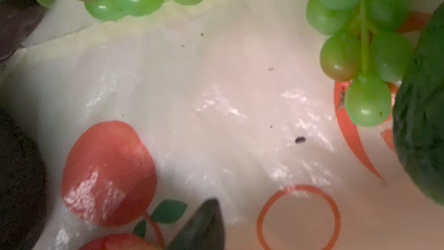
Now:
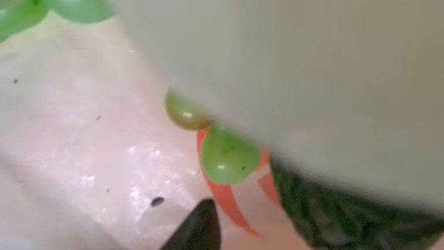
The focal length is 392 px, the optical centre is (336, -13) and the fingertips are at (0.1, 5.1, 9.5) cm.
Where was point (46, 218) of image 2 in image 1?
[213, 142]
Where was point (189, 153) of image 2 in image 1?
[328, 102]
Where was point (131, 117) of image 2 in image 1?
[286, 68]
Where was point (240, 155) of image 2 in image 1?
[379, 103]
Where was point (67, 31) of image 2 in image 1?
out of view
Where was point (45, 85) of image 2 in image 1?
[222, 39]
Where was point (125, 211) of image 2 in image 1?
[272, 145]
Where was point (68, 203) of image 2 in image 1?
[229, 133]
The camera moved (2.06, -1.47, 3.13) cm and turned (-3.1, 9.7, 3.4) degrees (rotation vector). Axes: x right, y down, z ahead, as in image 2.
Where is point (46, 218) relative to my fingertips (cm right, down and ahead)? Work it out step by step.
Same point in image 1: (213, 142)
Lens distortion: small
Without the rotation = (213, 142) rotated by (3.1, -9.7, -3.4) degrees = (148, 137)
Disparity in x = 148 − 46 = 102 px
Pixels from centre = 148 − 336 = -188 px
Depth = (focal length × move right − pixels from centre × move ahead) / disparity = (392 × 2.06 − (-188) × 3.13) / 102 = (807.52 − (-588.44)) / 102 = 1395.96 / 102 = 13.7 cm
Right of the camera ≈ -10.2 cm
Down from the camera ≈ 7.5 cm
Offset = (right, down, depth) − fingertips = (-10.2, 7.5, 13.7) − (0.1, 5.1, 9.5) = (-10.3, 2.4, 4.2) cm
Between the fingers? no
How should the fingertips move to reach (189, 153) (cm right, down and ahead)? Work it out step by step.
Same point in image 1: (328, 102)
Lens distortion: small
Without the rotation = (328, 102) rotated by (3.1, -9.7, -3.4) degrees = (268, 83)
Disparity in x = 268 − 189 = 79 px
Pixels from centre = 268 − 336 = -68 px
Depth = (focal length × move right − pixels from centre × move ahead) / disparity = (392 × 2.06 − (-68) × 3.13) / 79 = (807.52 − (-212.84)) / 79 = 1020.36 / 79 = 12.9 cm
Right of the camera ≈ -4.8 cm
Down from the camera ≈ 5.1 cm
Offset = (right, down, depth) − fingertips = (-4.8, 5.1, 12.9) − (0.1, 5.1, 9.5) = (-4.9, 0.0, 3.4) cm
Between the fingers? no
